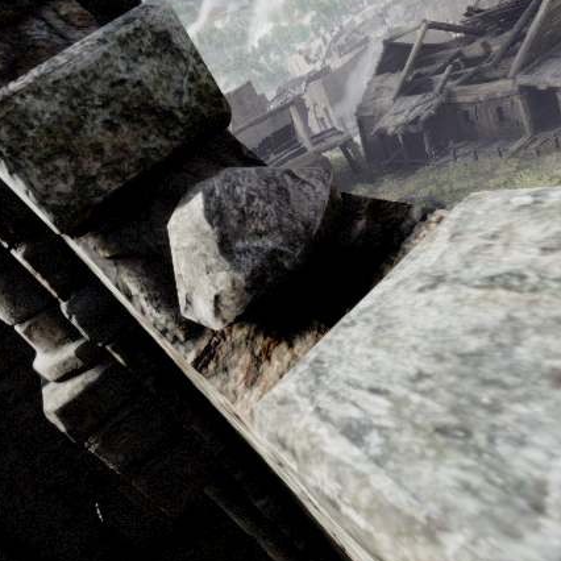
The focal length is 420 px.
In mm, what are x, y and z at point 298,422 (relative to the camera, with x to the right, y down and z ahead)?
(33, 279, 802)

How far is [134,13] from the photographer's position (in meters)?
1.54

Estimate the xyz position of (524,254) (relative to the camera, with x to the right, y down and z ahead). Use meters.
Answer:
(0.47, -0.04, 0.87)

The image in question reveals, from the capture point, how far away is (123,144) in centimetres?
153

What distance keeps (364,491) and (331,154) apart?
4734 centimetres

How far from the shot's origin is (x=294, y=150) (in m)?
31.4

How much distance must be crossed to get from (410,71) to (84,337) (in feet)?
114

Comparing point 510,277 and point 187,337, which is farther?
point 187,337

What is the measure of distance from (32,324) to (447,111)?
3080cm

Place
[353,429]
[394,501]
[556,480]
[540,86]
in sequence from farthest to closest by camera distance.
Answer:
[540,86] → [353,429] → [394,501] → [556,480]

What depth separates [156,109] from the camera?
5.17 ft

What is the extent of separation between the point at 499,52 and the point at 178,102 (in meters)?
30.7

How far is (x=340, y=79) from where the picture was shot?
6608cm

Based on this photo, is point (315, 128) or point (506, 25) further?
point (315, 128)

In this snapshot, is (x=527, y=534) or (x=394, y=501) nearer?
(x=527, y=534)

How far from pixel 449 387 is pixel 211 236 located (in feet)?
2.61

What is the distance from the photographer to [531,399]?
611mm

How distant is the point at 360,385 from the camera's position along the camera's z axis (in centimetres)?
80

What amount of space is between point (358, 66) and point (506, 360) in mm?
74481

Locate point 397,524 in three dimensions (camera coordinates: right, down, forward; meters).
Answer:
(0.16, 0.33, 0.55)

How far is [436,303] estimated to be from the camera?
88cm

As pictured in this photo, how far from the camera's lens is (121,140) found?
1.52 meters

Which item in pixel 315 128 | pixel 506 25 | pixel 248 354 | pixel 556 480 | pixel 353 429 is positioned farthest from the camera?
pixel 315 128
